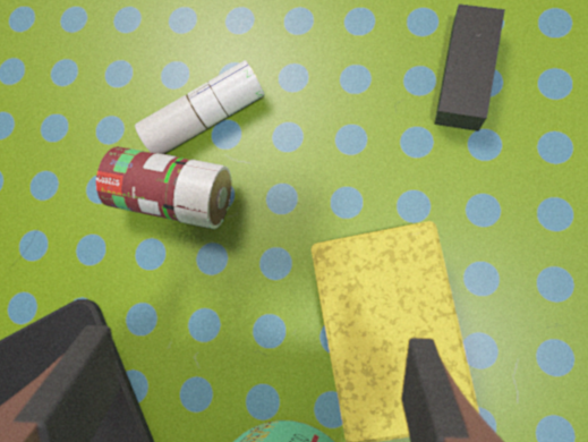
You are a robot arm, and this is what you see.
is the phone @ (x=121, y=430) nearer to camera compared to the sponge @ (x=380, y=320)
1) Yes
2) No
2
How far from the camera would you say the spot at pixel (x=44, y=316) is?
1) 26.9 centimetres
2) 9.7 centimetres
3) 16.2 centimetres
1
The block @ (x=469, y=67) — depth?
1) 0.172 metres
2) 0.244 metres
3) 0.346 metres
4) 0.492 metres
2
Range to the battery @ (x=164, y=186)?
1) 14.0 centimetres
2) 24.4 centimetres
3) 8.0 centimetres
2
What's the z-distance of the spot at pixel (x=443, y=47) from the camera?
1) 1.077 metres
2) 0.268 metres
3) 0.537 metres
2
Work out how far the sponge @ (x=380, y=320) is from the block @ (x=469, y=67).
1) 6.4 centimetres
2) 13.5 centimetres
2
